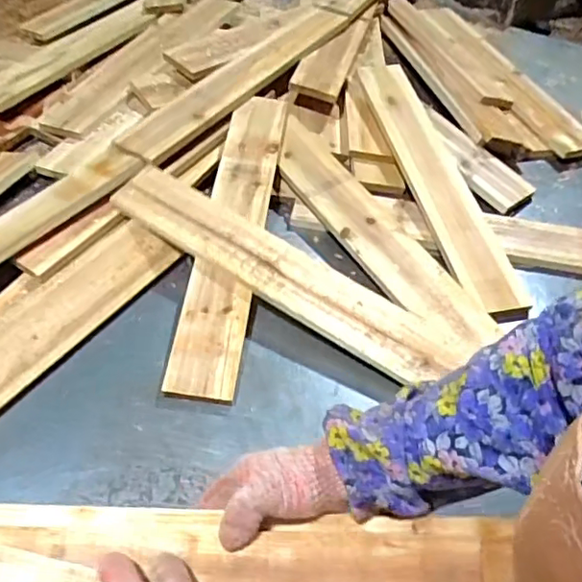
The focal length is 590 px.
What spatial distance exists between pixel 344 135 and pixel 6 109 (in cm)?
54.1

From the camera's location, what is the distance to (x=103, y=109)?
0.95m

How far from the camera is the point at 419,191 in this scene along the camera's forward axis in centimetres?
88.5

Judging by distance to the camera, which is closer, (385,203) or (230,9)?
(385,203)

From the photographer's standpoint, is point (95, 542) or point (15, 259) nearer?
point (95, 542)

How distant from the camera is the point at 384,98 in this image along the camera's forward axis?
3.190 feet

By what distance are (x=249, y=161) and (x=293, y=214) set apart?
10.0cm

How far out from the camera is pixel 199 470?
606 mm

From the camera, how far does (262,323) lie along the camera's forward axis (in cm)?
76.8

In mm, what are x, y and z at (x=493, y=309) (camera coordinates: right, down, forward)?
(254, 24, 744)

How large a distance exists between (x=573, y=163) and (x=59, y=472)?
86.4cm

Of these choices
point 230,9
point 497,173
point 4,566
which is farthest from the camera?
point 230,9

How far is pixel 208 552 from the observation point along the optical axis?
0.45 m

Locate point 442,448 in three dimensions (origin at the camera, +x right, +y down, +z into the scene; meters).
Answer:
(0.113, 0.117, 0.441)

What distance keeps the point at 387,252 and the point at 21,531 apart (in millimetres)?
524

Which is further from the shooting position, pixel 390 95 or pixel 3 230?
pixel 390 95

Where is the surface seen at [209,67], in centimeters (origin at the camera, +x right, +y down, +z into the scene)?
(-13.5, -37.1, 98.3)

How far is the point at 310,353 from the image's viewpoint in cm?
72.4

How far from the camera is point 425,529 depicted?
487 millimetres

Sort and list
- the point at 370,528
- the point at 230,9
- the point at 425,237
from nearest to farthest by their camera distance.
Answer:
the point at 370,528 → the point at 425,237 → the point at 230,9

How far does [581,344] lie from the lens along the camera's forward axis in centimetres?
38.2

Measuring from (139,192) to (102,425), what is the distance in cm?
31.3

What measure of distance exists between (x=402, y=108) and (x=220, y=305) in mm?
487
